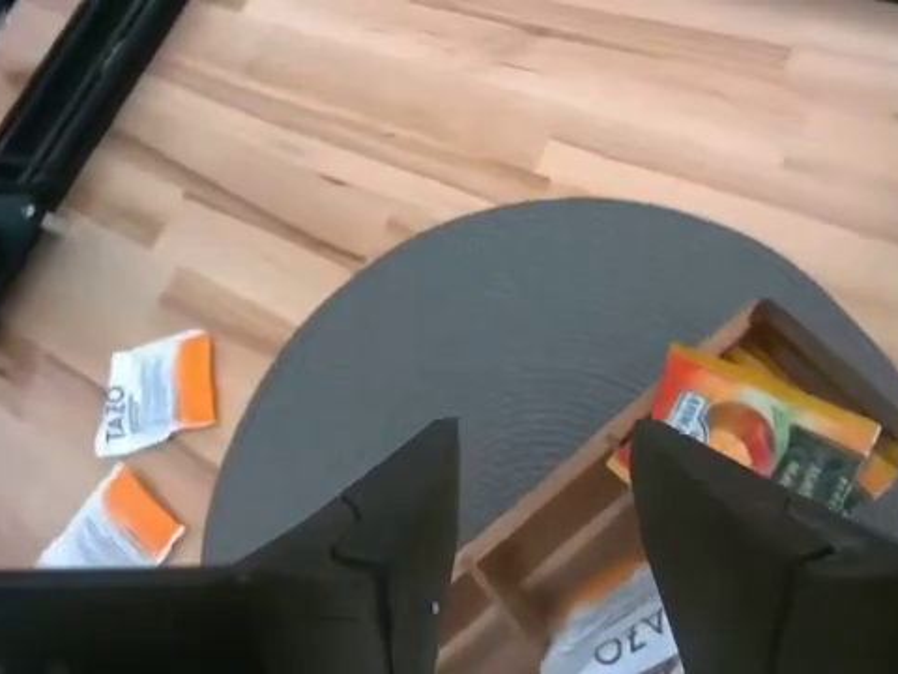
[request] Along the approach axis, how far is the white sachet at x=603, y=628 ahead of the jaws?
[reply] ~6.8 centimeters
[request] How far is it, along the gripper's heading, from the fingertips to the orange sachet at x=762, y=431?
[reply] ~10.0 centimeters
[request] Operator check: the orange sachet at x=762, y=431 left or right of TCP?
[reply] right
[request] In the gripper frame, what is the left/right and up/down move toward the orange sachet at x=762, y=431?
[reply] 8.7 centimeters right, then 5.3 centimeters down
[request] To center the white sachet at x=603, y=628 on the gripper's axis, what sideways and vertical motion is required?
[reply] 2.7 centimeters right, then 11.3 centimeters down
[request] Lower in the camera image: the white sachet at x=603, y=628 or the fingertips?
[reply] the white sachet at x=603, y=628
